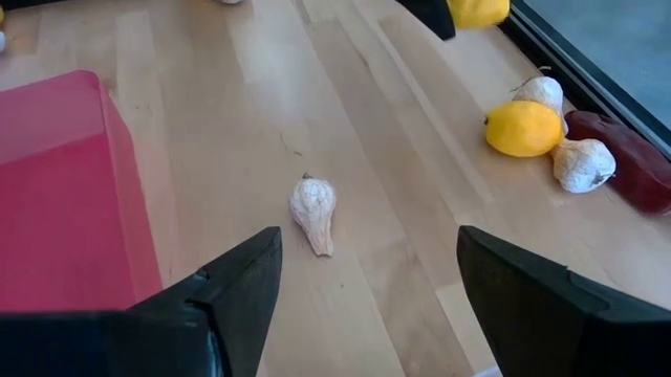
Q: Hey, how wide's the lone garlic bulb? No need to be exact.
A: Around 34 mm.
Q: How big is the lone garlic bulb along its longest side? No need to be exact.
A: Around 56 mm.
